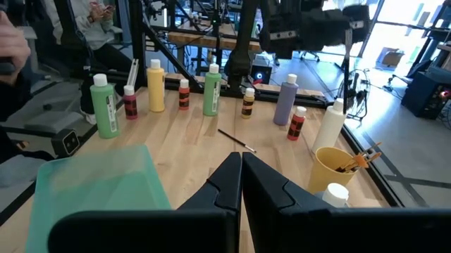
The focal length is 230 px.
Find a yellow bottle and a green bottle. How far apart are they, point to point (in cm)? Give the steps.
Yellow bottle: pixel (156, 72), depth ≈ 66.5 cm
Green bottle: pixel (102, 91), depth ≈ 53.2 cm
Offset across the image ≈ 11.3 cm
Depth offset = 66.5 − 53.2 = 13.3 cm
Total distance = √(offset across the image² + depth offset²) = √(11.3² + 13.3²) = 17.5 cm
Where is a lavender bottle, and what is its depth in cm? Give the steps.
Position in the image: (287, 95)
Edges: (279, 124), (293, 75)
Apparent span = √((293 − 279)² + (124 − 75)²) = 51 px
Physical span ≈ 16.1 cm
Depth = focal length × physical span / apparent span = 230 × 16.1 / 51 = 72.6 cm
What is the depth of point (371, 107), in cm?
302.3
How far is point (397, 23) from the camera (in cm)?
376.5
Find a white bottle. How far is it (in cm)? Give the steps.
Position in the image: (334, 118)
Edges: (321, 123), (340, 130)
Apparent span = √((340 − 321)² + (130 − 123)²) = 20 px
Physical span ≈ 4.8 cm
Depth = focal length × physical span / apparent span = 230 × 4.8 / 20 = 55.2 cm
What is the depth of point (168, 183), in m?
0.486
